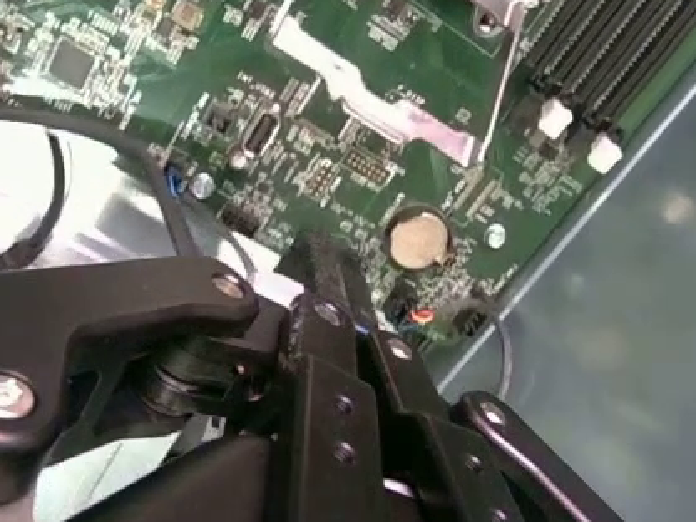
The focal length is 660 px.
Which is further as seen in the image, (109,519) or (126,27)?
(126,27)

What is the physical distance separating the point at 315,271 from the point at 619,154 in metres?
0.117

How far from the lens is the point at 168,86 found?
203 mm

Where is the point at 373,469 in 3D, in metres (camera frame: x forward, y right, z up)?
(0.082, 0.003, -0.026)

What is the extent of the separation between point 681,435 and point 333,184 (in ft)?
0.404

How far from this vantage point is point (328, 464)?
0.078 m

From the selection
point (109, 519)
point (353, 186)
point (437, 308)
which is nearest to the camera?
point (109, 519)

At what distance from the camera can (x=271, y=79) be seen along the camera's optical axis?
0.678ft

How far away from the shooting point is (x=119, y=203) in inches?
9.00

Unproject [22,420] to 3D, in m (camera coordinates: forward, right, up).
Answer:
(0.063, -0.033, -0.016)

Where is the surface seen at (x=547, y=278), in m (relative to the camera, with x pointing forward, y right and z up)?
(0.235, 0.068, -0.006)

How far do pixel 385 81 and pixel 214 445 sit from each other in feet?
0.506

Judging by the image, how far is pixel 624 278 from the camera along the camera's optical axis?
204mm

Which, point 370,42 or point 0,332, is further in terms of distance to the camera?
point 370,42

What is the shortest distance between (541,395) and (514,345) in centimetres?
2.7

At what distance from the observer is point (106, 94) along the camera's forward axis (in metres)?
0.201

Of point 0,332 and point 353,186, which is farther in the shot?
point 353,186

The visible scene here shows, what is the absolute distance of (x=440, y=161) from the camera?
0.225 m

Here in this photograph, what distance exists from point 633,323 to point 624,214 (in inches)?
1.66

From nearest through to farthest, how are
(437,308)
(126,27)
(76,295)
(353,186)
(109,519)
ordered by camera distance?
(109,519)
(76,295)
(126,27)
(353,186)
(437,308)

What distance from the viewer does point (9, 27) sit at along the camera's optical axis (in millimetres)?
189

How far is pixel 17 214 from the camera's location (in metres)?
0.224

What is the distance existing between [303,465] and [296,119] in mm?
153
